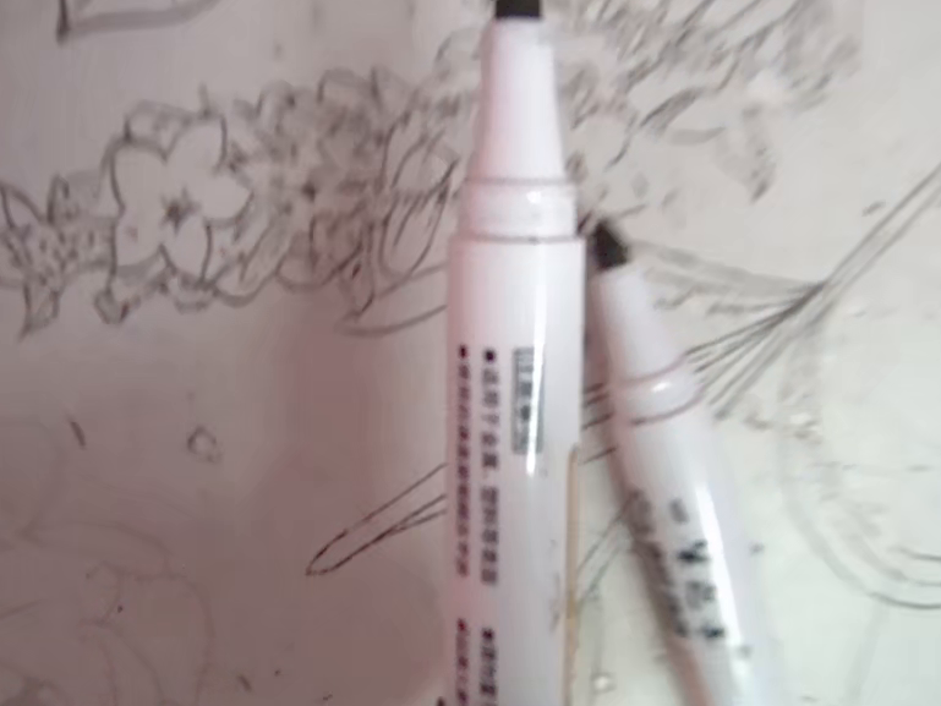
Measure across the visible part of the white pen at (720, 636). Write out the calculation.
True size ≈ 1.3 cm
Edges: (674, 651), (767, 623)
Size in the image = √((767 - 674)² + (651 - 623)²) = 97 px
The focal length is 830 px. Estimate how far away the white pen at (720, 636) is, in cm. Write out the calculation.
Depth = focal length · true size / size in the image = 830 · 1.3 / 97 = 11.1 cm
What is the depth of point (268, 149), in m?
0.11
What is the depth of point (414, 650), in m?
0.12
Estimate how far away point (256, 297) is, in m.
0.11
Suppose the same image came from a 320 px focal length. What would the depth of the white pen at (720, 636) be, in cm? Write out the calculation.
Depth = focal length · true size / size in the image = 320 · 1.3 / 97 = 4.3 cm
